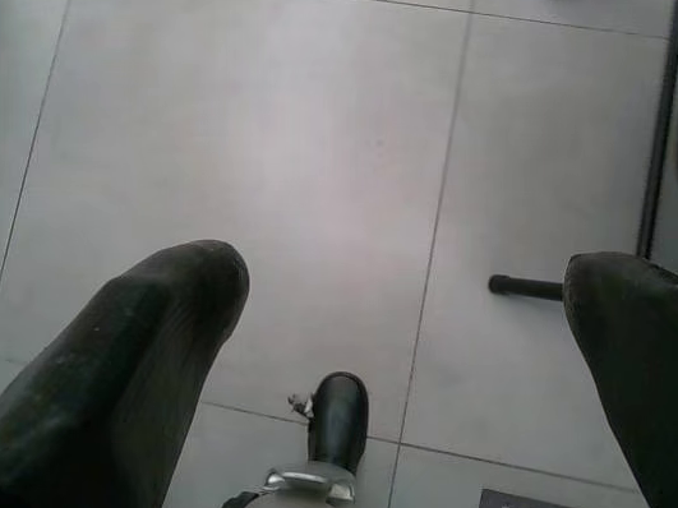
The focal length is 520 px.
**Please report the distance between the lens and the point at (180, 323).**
7.6cm

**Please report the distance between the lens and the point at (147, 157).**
68.6cm

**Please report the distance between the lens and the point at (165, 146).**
68.4cm

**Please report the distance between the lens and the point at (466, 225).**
64.2cm

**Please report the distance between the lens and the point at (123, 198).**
68.8cm

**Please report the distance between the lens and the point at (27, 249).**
69.5cm

